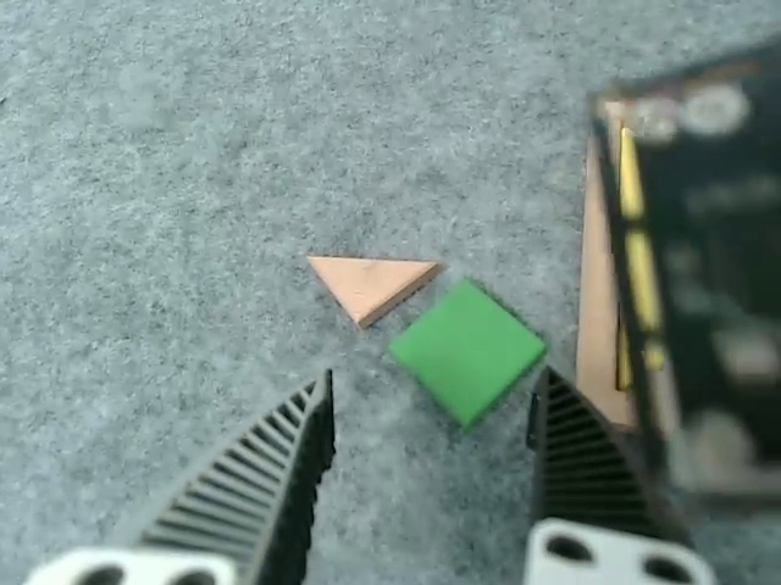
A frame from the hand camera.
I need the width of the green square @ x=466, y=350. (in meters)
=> 0.034 meters.
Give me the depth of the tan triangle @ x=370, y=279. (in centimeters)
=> 18.7 centimeters.
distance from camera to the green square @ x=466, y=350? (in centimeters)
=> 16.5 centimeters.
